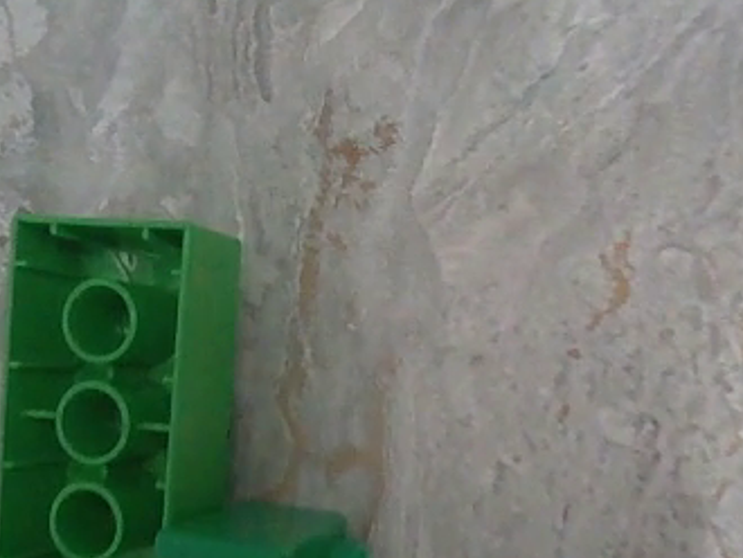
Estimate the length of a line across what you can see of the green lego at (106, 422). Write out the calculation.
True span ≈ 3.6 cm
Endpoints: (2, 417), (229, 430)
Span in pixels = √((229 − 2)² + (430 − 417)²) = 227 px
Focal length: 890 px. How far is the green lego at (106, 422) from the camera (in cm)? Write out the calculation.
Distance = focal length × true span ÷ span in pixels = 890 × 3.6 ÷ 227 = 14.1 cm
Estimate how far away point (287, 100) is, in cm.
15.1
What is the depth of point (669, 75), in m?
0.136
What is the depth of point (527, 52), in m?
0.141
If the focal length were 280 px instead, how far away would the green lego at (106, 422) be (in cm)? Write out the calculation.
Distance = focal length × true span ÷ span in pixels = 280 × 3.6 ÷ 227 = 4.4 cm
